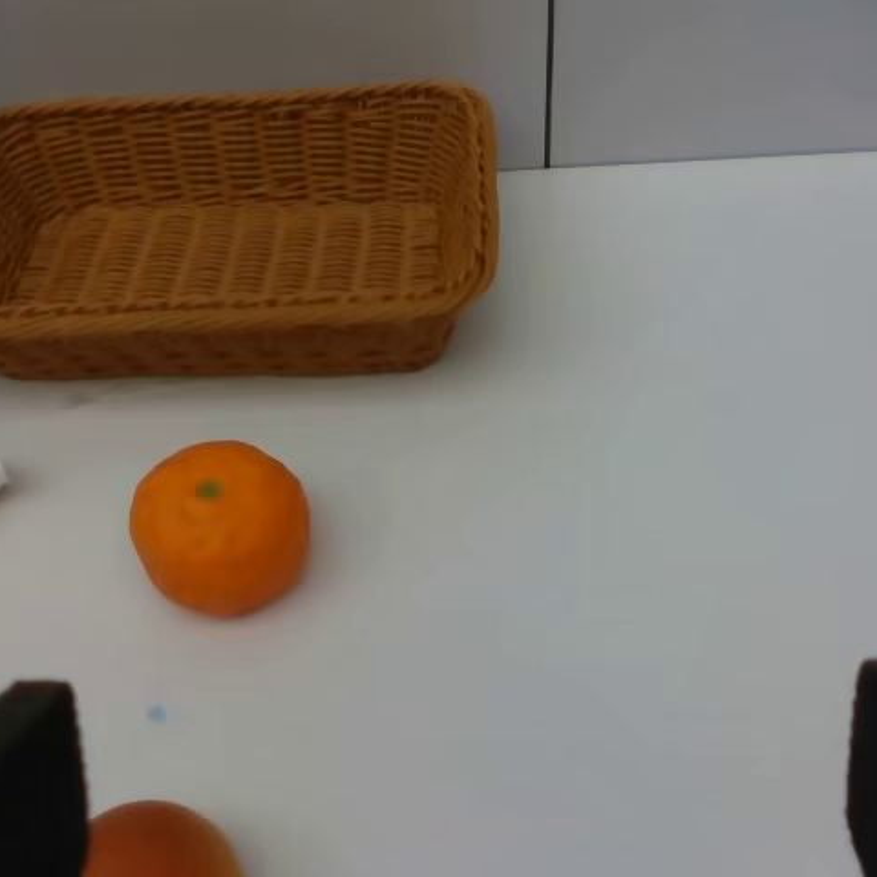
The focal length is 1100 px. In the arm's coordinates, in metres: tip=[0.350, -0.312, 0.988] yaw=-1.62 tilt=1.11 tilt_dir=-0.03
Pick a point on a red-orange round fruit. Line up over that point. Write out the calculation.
Red-orange round fruit: pixel (154, 839)
Spot straight below the gripper: below the picture
Offset right in the picture: about -0.096 m
Offset up in the picture: about 0.077 m
Picture right, in the arm's axes = (cos(yaw), sin(yaw)) = (cos(-1.62), sin(-1.62)) = (-0.049, -0.999)
Picture up, in the arm's axes = (-sin(yaw), cos(yaw)) = (0.999, -0.049)
Move = offset right * picture right + offset up * picture up = -0.096 * (-0.049, -0.999) + 0.077 * (0.999, -0.049) = (0.082, 0.092) m
New position = tip + move = (0.350, -0.312) + (0.082, 0.092) = (0.432, -0.220) m
Length of the move = sqrt(0.082^2 + 0.092^2) = 0.123 m
Lined up to begin with (within 0.02 m)? 0.123 >= 0.02, so no
